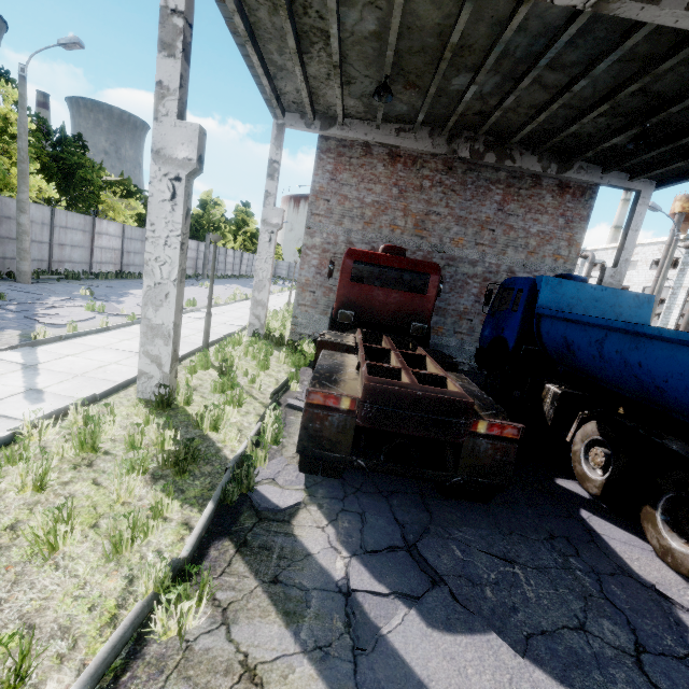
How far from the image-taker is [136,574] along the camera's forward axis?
308 cm

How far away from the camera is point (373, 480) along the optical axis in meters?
5.18

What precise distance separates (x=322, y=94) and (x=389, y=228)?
15.9ft

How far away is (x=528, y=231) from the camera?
13156mm

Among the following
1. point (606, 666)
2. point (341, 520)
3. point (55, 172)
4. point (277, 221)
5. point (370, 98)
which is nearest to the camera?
point (606, 666)

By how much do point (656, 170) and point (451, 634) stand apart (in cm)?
1441

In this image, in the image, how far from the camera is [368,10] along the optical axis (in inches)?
277

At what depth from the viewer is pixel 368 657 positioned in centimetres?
274

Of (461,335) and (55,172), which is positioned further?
(55,172)

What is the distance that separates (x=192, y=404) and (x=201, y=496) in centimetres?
282

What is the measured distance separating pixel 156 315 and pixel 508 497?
6.67 metres

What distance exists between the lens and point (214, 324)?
14367 mm

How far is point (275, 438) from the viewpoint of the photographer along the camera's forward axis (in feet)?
18.6

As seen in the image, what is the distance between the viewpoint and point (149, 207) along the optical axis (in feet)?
19.2

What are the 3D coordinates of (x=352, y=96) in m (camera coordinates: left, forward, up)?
(-0.24, 10.45, 7.52)

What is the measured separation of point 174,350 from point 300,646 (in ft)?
17.1

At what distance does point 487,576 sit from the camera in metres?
3.69

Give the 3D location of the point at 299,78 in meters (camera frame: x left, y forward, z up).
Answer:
(1.20, 9.23, 7.14)

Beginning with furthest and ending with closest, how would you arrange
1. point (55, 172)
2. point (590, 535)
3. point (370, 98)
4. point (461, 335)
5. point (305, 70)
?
point (55, 172)
point (461, 335)
point (370, 98)
point (305, 70)
point (590, 535)

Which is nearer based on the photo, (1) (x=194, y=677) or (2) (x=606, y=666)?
(1) (x=194, y=677)

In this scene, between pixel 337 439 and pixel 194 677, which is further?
pixel 337 439

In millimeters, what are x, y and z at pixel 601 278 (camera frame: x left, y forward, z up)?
(-9543, 12805, 2461)

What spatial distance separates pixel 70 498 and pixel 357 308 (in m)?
7.59
